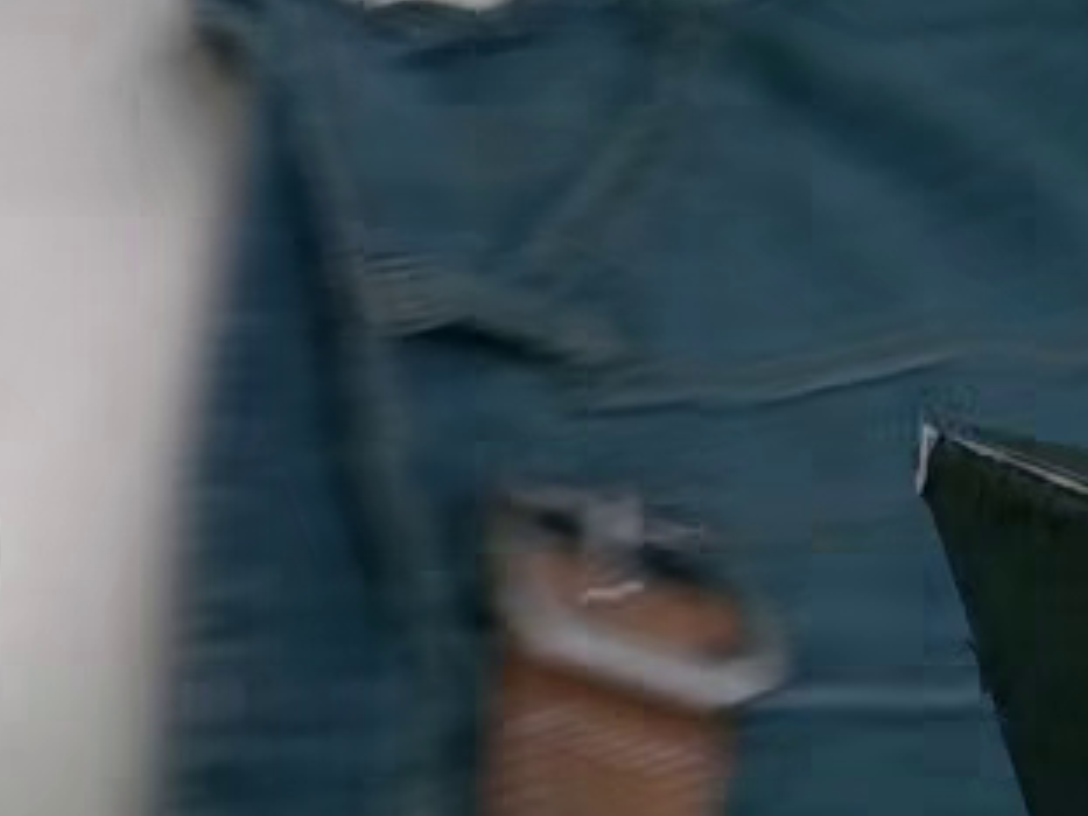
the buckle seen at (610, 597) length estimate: 4.6 centimeters.
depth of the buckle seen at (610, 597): 18.6 centimeters.
